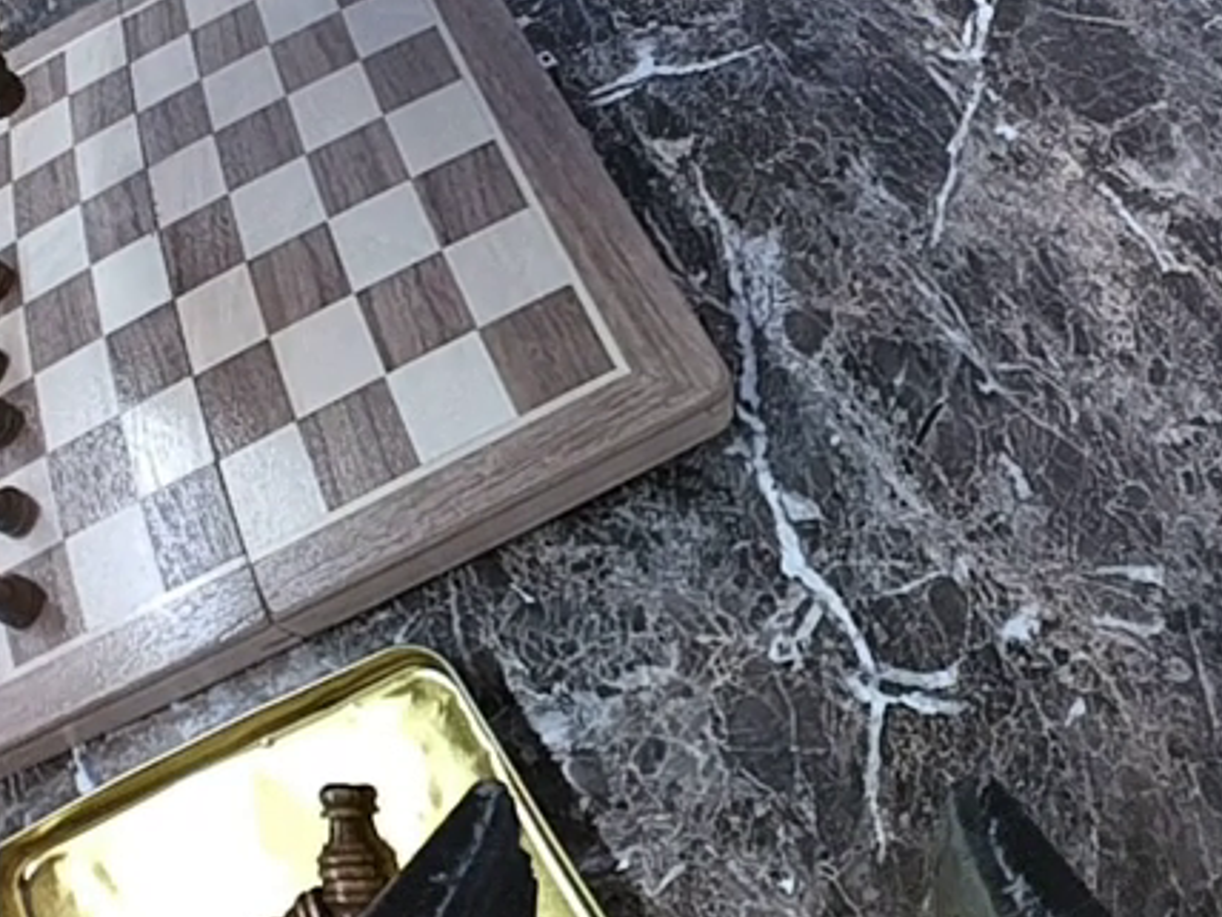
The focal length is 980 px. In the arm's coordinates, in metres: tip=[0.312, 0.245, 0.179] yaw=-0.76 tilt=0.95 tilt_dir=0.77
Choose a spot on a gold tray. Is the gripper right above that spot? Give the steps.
Gold tray: pixel (118, 898)
Going straight down, the gripper lands at: (700, 825)
Gap right in the picture ≈ -0.171 m
Gap up in the picture ≈ -0.041 m
Picture right, in the arm's axes = (cos(yaw), sin(yaw)) = (cos(-0.76), sin(-0.76)) = (0.725, -0.689)
Picture up, in the arm's axes = (-sin(yaw), cos(yaw)) = (0.689, 0.725)
Move = gap right · picture right + gap up · picture up = -0.171 · (0.725, -0.689) + (-0.041) · (0.689, 0.725) = (-0.152, 0.088) m
New position = tip + move = (0.312, 0.245) + (-0.152, 0.088) = (0.160, 0.333) m
Length of the move = √((-0.152)² + 0.088²) = 0.176 m
Lined up (within 0.02 m)? 0.176 ≥ 0.02, so no
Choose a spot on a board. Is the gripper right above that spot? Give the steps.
Board: pixel (346, 321)
Going straight down, the gripper lands at: (700, 825)
Gap right in the picture ≈ -0.108 m
Gap up in the picture ≈ 0.136 m
Picture right, in the arm's axes = (cos(yaw), sin(yaw)) = (cos(-0.76), sin(-0.76)) = (0.725, -0.689)
Picture up, in the arm's axes = (-sin(yaw), cos(yaw)) = (0.689, 0.725)
Move = gap right · picture right + gap up · picture up = -0.108 · (0.725, -0.689) + 0.136 · (0.689, 0.725) = (0.015, 0.173) m
New position = tip + move = (0.312, 0.245) + (0.015, 0.173) = (0.327, 0.418) m
Length of the move = √(0.015² + 0.173²) = 0.174 m
Lined up (within 0.02 m)? 0.174 ≥ 0.02, so no
